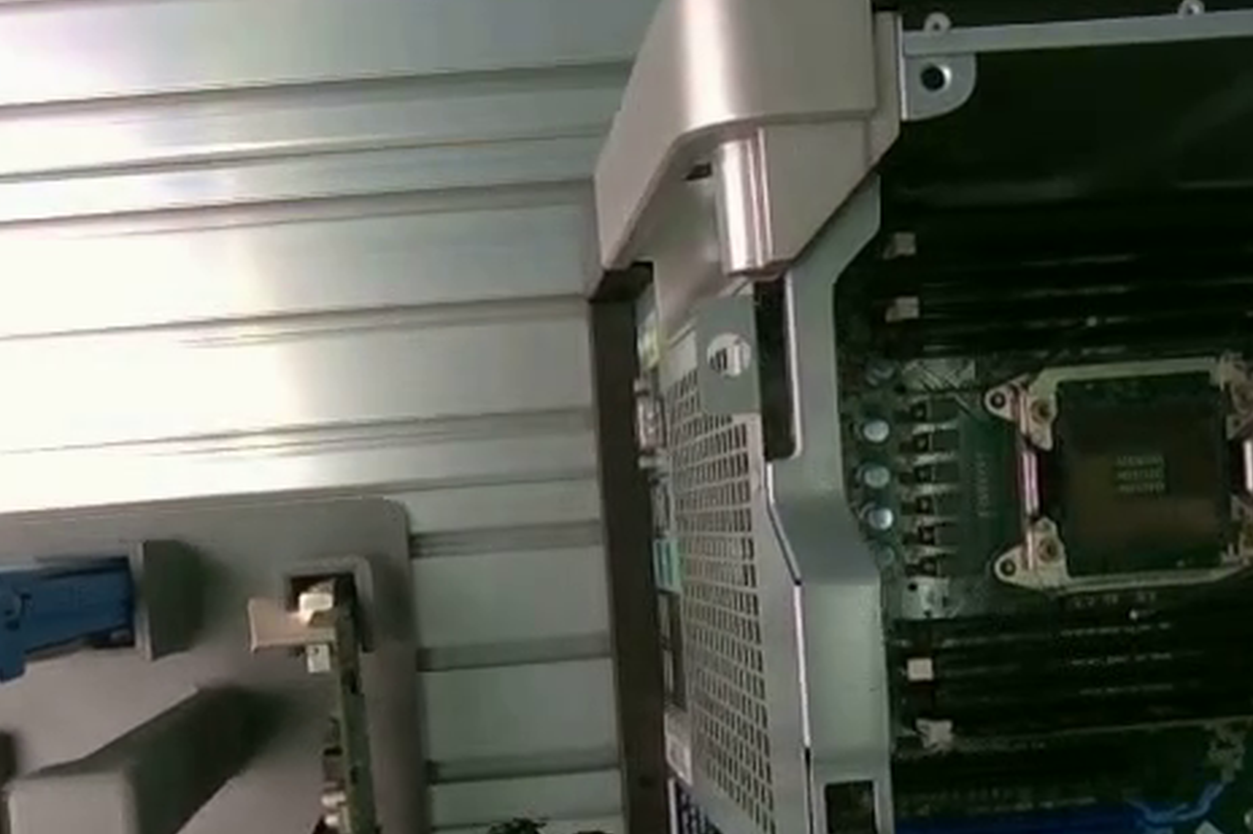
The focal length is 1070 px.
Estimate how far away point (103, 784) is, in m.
0.225
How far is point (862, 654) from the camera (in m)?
0.203
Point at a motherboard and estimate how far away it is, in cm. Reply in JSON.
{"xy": [1100, 395], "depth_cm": 35.3}
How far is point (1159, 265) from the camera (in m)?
0.351
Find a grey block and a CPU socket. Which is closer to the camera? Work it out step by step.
Grey block: pixel (93, 824), depth ~ 22.5 cm
CPU socket: pixel (1143, 454), depth ~ 35.3 cm
Compare the depths: 22.5 < 35.3
Answer: grey block
